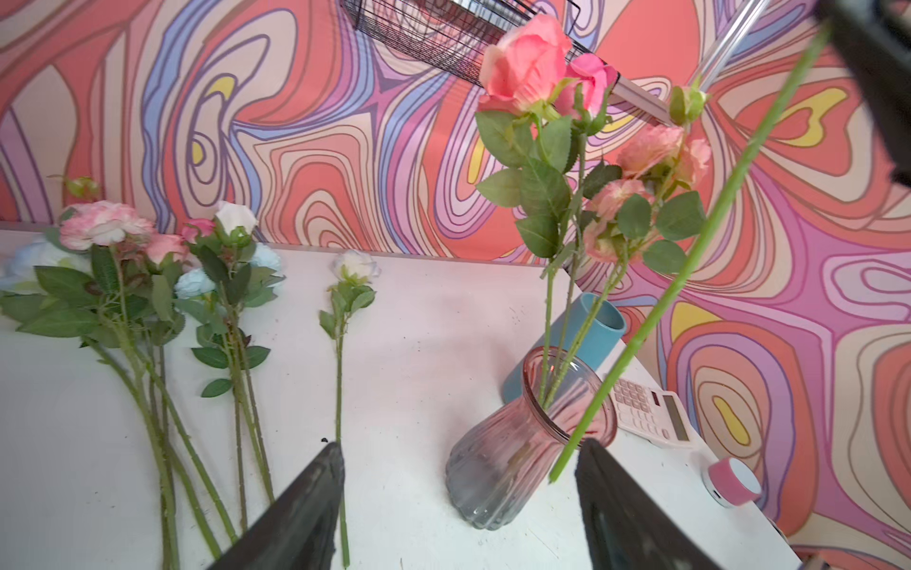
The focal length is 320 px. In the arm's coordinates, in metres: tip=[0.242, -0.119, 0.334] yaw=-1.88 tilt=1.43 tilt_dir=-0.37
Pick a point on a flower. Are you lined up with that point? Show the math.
Flower: at (523, 68)
Going straight down, the gripper lands: below the image
Gap right in the image: about 0.016 m
Gap up in the image: about 0.238 m
Image right, in the arm's axes = (cos(yaw), sin(yaw)) = (cos(-1.88), sin(-1.88)) = (-0.304, -0.953)
Image up, in the arm's axes = (-sin(yaw), cos(yaw)) = (0.953, -0.304)
Move = gap right * image right + gap up * image up = 0.016 * (-0.304, -0.953) + 0.238 * (0.953, -0.304) = (0.222, -0.088) m
New position = tip + move = (0.242, -0.119) + (0.222, -0.088) = (0.464, -0.207) m
Length of the move = sqrt(0.222^2 + (-0.088)^2) = 0.239 m
Lined up (within 0.02 m)? 0.239 >= 0.02, so no
